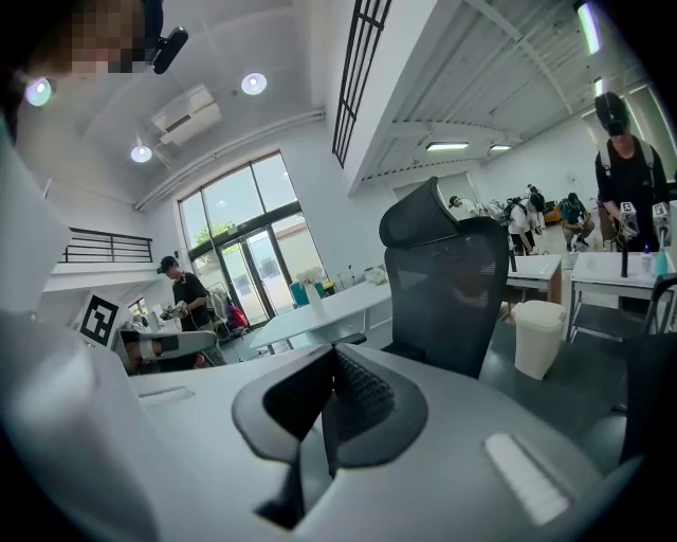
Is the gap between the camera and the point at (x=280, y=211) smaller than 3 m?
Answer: No.
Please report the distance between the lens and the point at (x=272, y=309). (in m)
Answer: 4.04 m.
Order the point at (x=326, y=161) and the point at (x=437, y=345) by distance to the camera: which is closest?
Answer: The point at (x=437, y=345).
